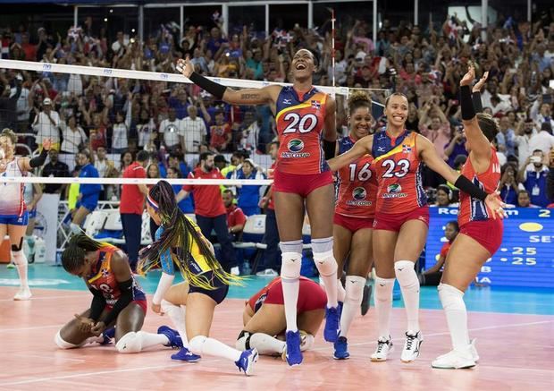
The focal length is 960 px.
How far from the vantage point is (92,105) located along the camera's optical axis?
20.1 m

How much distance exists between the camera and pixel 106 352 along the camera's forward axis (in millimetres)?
8266

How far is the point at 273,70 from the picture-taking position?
23078 millimetres

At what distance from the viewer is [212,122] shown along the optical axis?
19.3 m

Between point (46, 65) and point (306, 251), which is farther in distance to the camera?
point (306, 251)

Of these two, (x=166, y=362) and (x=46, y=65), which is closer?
(x=166, y=362)

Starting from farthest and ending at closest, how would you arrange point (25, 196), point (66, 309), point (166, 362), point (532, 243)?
point (25, 196) → point (532, 243) → point (66, 309) → point (166, 362)

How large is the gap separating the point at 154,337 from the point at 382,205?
2.32 metres

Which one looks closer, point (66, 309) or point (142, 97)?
point (66, 309)

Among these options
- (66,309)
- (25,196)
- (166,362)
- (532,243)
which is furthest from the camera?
(25,196)

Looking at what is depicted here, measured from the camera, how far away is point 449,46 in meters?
21.8

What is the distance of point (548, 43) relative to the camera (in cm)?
2092

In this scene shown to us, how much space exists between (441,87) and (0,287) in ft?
33.8

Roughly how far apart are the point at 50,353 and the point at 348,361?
2521 millimetres

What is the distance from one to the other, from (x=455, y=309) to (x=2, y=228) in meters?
7.44

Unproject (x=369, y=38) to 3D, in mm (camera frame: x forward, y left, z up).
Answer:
(24562, -2377, 4041)

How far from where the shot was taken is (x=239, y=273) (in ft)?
57.4

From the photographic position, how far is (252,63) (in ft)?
77.9

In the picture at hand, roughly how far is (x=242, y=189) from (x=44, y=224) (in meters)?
4.25

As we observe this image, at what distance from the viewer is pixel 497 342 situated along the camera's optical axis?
29.9 feet

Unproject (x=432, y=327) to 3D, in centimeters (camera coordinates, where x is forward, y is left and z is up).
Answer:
(1018, -166, -141)

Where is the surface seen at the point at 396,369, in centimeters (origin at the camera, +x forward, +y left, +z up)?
(738, -92, -134)

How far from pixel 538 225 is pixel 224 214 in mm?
5222
